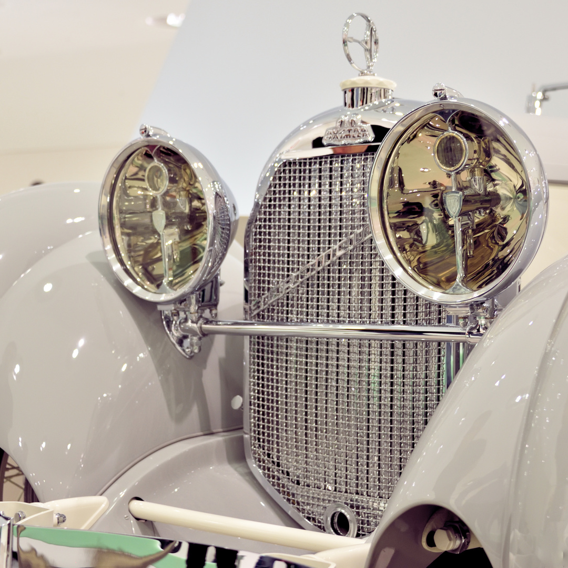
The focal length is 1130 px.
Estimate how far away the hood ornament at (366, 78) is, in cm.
187.7
